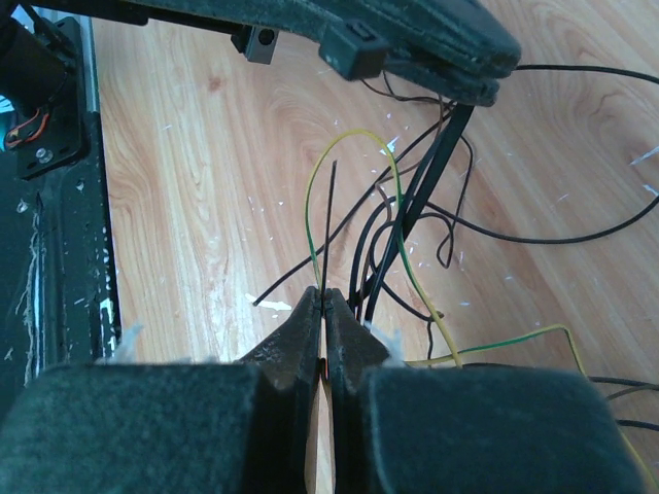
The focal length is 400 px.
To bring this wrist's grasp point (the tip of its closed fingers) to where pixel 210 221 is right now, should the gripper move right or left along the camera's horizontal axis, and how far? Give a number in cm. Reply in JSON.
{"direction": "left", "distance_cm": 8.1}

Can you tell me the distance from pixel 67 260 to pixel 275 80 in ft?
0.747

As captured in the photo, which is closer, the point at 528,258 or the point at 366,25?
the point at 366,25

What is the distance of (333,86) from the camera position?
0.318m

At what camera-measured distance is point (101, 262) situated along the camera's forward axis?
12.47 inches

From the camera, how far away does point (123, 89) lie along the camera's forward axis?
381mm

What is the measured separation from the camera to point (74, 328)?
0.300m

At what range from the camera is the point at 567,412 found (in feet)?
0.103

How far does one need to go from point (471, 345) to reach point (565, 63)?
20.7 centimetres

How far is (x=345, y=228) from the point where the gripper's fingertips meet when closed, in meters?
0.127

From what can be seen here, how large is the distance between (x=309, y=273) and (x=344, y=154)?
0.301 feet

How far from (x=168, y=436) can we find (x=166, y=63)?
420 millimetres

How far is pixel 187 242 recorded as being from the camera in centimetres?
29.9

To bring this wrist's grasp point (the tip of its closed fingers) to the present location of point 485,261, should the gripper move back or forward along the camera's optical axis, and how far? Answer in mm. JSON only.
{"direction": "forward", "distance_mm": 92}

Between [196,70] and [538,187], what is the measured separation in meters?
0.304

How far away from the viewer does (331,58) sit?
75 mm

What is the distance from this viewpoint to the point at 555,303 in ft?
0.733

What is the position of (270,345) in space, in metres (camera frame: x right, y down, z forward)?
(-0.013, 0.023, 0.091)

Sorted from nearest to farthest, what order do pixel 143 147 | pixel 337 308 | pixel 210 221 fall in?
pixel 337 308, pixel 210 221, pixel 143 147

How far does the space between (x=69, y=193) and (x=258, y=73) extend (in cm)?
19.9

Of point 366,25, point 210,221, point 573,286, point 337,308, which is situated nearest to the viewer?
point 366,25

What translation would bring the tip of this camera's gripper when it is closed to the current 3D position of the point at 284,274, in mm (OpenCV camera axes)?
(-22, 1, 121)

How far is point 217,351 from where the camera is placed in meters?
0.262

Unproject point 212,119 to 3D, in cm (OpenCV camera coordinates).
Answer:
(-9.6, -10.5, 33.8)

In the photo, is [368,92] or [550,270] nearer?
[550,270]

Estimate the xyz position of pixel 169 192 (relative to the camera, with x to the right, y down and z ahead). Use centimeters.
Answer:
(-12.6, -4.1, 32.1)

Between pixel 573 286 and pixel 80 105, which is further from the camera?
pixel 80 105
